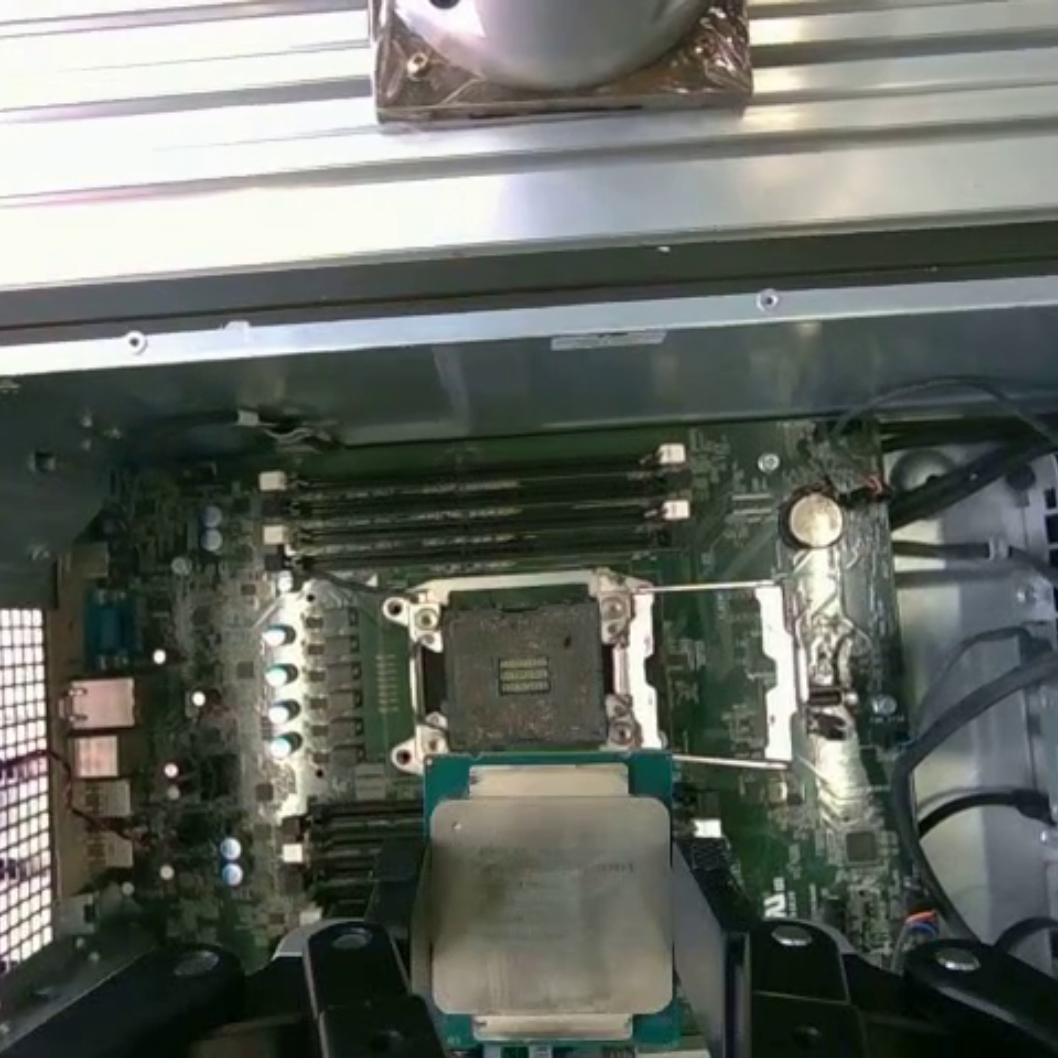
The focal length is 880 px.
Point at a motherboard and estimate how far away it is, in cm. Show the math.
Location: (325, 618)
Edge pixels: (83, 717), (898, 685)
Apparent size = √((898 − 83)² + (717 − 685)²) = 816 px
Physical size ≈ 29.6 cm
Distance from the camera = focal length × physical size ÷ apparent size = 880 × 29.6 ÷ 816 = 31.9 cm
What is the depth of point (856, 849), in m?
0.32
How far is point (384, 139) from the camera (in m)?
0.37
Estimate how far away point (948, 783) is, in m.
0.34
